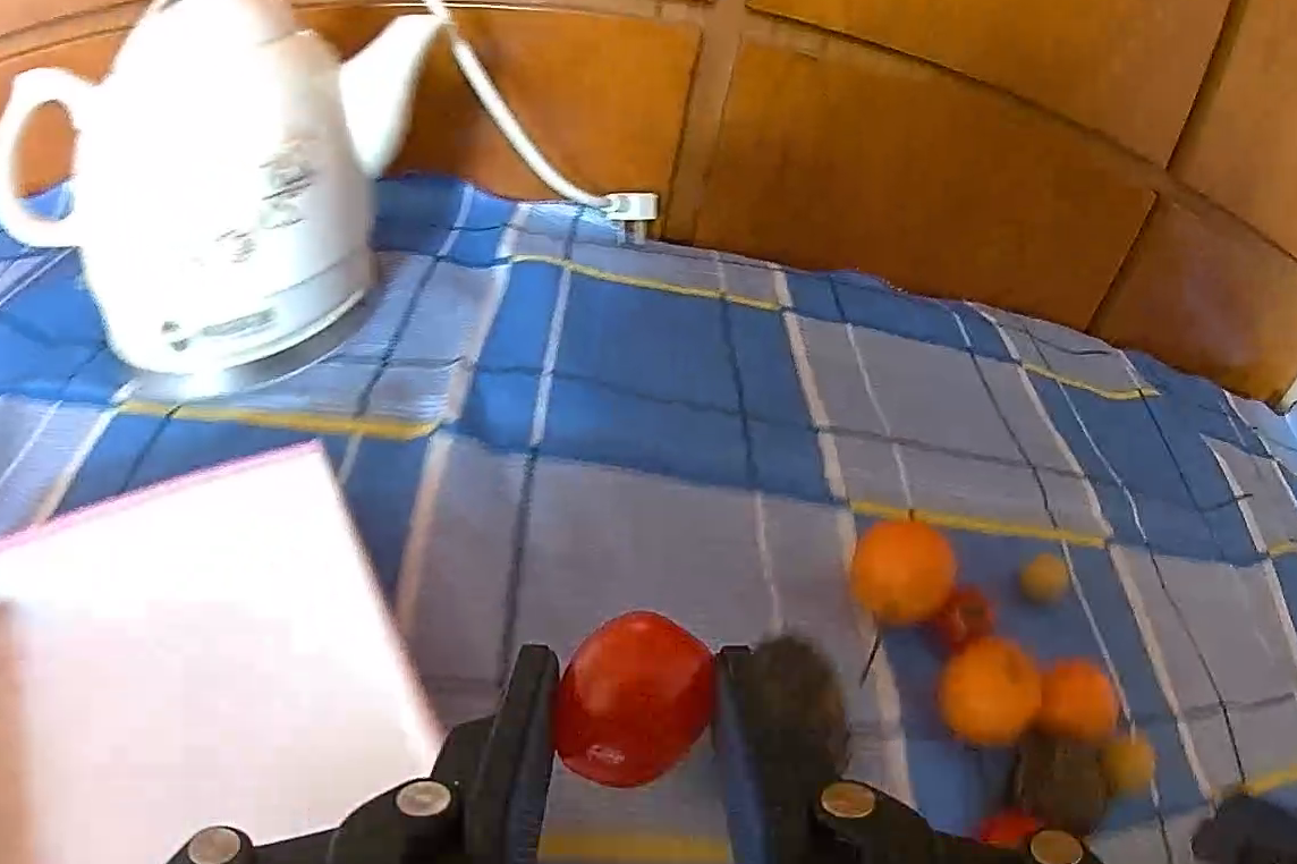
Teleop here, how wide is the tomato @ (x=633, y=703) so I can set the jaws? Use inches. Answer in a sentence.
Side to side, the width of the tomato @ (x=633, y=703) is about 1.0 inches.
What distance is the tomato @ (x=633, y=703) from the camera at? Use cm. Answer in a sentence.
From where the picture was taken, the tomato @ (x=633, y=703) is about 11.3 centimetres away.
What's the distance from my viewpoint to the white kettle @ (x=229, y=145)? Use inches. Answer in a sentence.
The distance between the lens and the white kettle @ (x=229, y=145) is 8.6 inches.
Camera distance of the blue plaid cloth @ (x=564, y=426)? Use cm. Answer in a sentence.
The distance between the lens and the blue plaid cloth @ (x=564, y=426) is 29.4 centimetres.
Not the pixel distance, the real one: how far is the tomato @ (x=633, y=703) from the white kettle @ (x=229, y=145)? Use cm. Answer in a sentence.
Between the tomato @ (x=633, y=703) and the white kettle @ (x=229, y=145), the distance is 25.4 centimetres.
